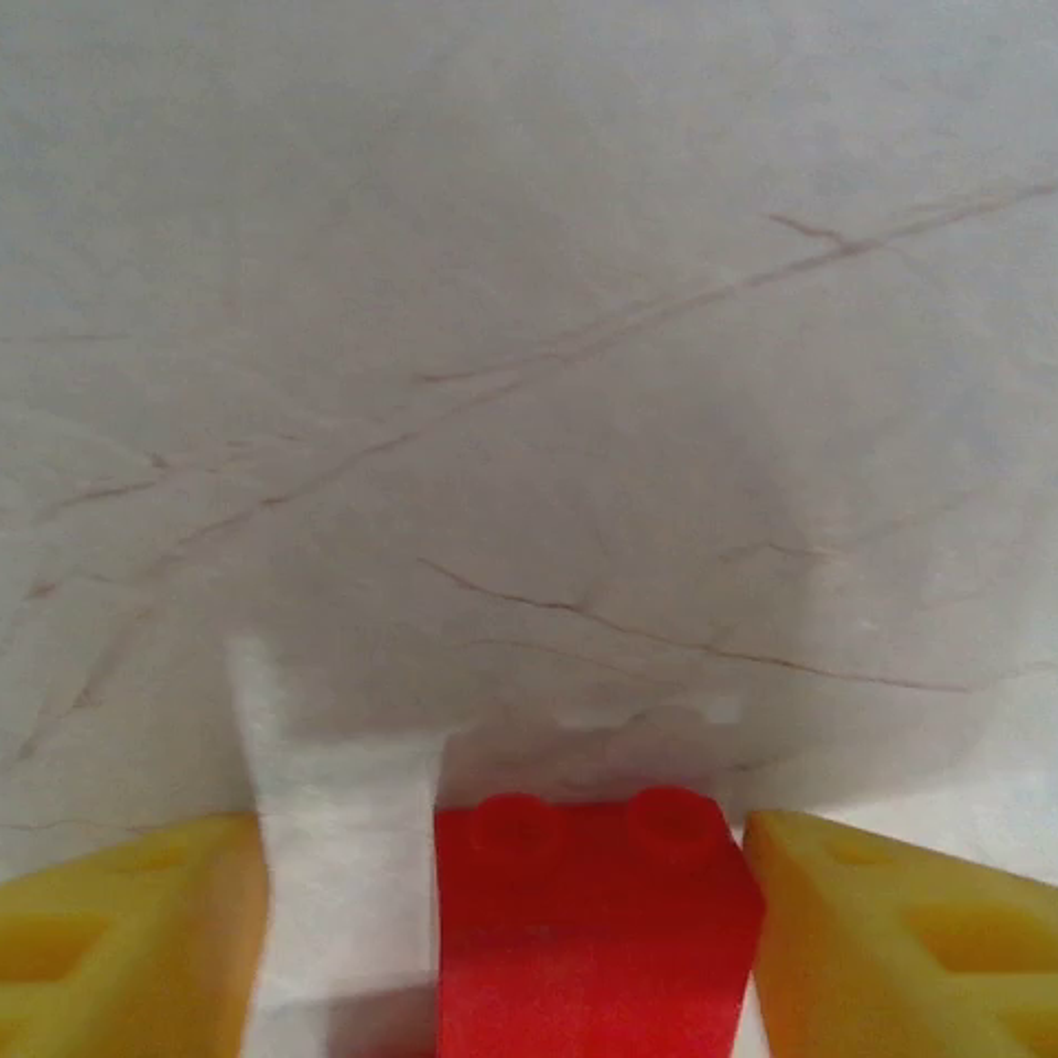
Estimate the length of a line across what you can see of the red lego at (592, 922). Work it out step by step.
Actual size ≈ 3.0 cm
Opposite edges: (441, 922), (759, 922)
Size in the image = 759 - 441 = 318 px
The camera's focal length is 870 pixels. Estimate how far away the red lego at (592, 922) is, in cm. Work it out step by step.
Distance from the camera = focal length · actual size / size in the image = 870 · 3.0 / 318 = 8.2 cm
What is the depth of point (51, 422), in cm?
7.1
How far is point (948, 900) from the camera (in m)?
0.070
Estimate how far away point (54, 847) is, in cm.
9.0
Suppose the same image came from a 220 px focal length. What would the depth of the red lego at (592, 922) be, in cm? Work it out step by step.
Distance from the camera = focal length · actual size / size in the image = 220 · 3.0 / 318 = 2.1 cm
